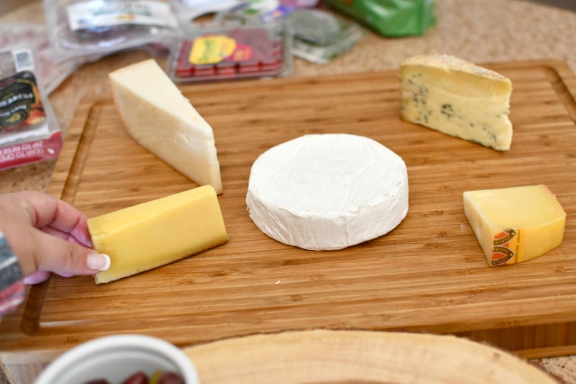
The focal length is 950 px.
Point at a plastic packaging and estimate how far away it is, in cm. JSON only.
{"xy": [232, 52], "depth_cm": 90.3}
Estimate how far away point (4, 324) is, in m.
0.619
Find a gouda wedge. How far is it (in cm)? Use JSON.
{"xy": [515, 222], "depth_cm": 63.9}
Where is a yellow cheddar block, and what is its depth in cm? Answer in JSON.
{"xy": [158, 233], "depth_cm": 65.0}
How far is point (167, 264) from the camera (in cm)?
66.4
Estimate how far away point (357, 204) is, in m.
0.659
